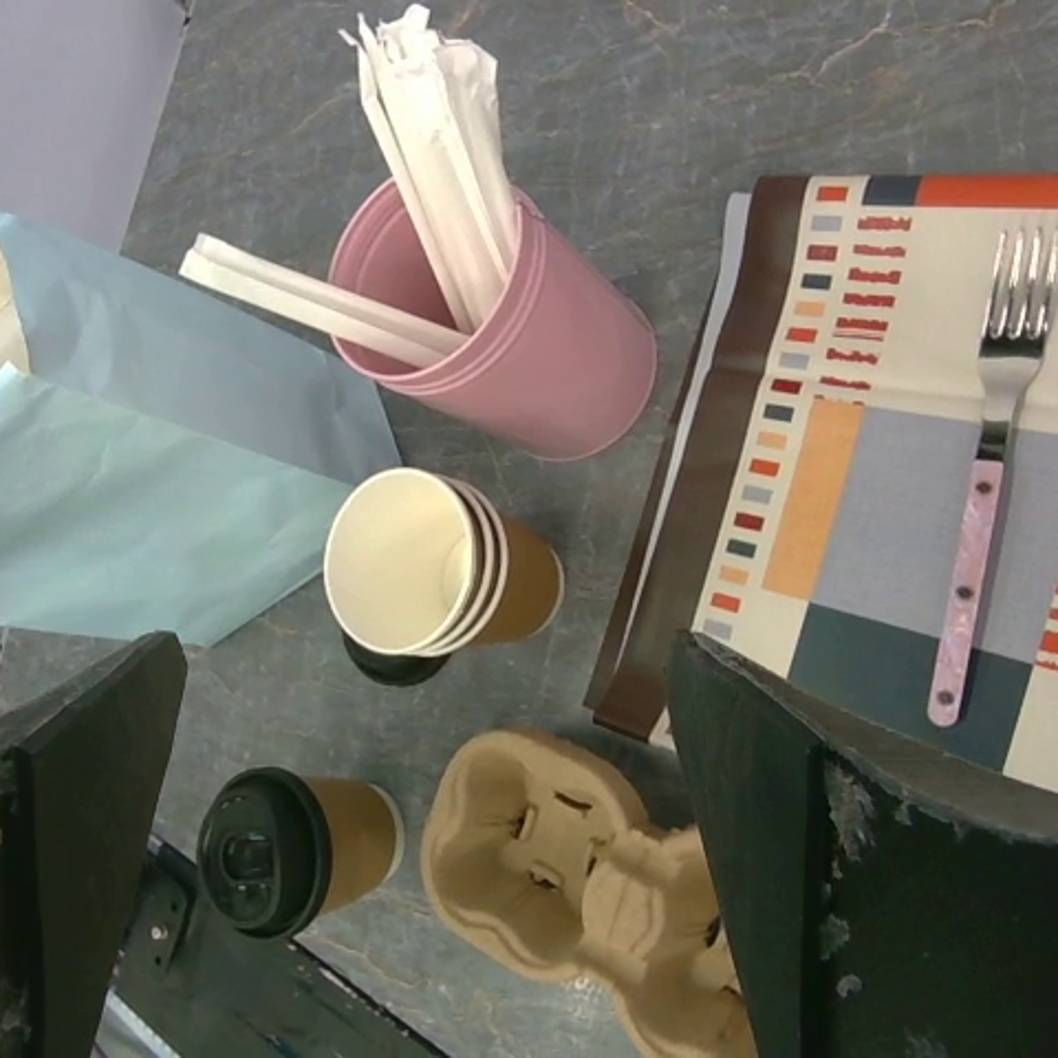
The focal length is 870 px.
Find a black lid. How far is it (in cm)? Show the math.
Location: (265, 838)
Edges: (263, 770), (263, 937)
Span in the image = 937 - 770 = 167 px
Physical span ~ 8.3 cm
Depth = focal length * physical span / span in the image = 870 * 8.3 / 167 = 43.2 cm
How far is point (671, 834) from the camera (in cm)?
37.1
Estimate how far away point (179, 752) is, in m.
0.641
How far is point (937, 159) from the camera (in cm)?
41.1
